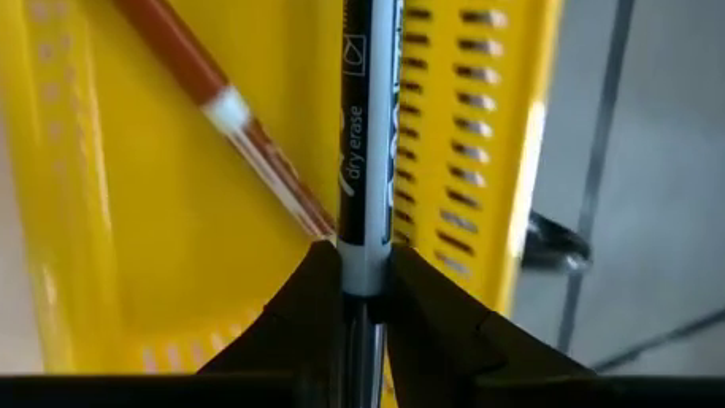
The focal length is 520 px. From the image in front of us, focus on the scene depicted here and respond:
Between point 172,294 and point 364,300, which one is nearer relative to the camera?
point 364,300

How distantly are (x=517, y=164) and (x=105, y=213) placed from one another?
111mm

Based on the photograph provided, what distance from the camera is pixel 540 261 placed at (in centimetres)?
18.7

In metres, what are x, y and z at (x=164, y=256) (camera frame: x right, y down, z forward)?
(-0.059, 0.015, 0.149)

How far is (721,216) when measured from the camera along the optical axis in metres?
2.181

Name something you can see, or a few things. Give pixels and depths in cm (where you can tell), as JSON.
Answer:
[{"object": "orange-brown marker", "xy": [183, 51], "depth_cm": 12.5}, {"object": "yellow basket", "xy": [141, 224], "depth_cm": 14.2}, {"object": "black-and-white dry-erase marker", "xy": [356, 115]}, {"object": "barrel", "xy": [359, 256], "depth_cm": 9.0}]

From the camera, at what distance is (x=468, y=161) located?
0.144 meters

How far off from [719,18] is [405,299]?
6.896 ft

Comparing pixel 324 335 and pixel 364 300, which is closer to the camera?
pixel 324 335

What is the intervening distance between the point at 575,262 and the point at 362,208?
0.131 m

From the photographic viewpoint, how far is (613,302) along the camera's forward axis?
199.9 centimetres

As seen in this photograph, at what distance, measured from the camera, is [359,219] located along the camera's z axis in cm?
8.7

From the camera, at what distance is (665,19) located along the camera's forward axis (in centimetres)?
160.4

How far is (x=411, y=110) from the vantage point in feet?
0.521

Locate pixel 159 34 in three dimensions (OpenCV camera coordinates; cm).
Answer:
(-5.0, -4.2, 12.2)

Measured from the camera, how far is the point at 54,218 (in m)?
0.089

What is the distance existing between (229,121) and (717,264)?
2.650 m
